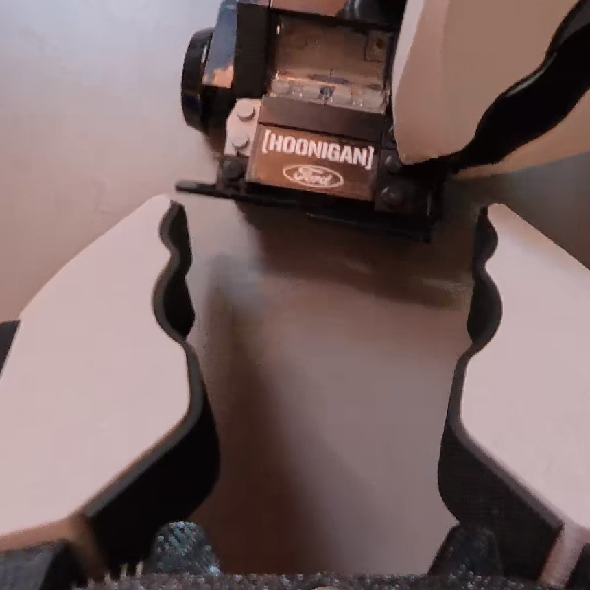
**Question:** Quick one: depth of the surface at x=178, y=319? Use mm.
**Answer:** around 107 millimeters

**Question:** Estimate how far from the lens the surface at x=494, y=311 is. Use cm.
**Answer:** around 9.2 centimeters

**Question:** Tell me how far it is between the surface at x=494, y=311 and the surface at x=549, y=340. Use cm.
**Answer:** around 1.0 centimeters

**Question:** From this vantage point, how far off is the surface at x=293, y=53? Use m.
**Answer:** around 0.137 meters

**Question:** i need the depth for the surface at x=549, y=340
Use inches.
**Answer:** around 3.3 inches

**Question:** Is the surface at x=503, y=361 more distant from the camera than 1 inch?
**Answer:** yes

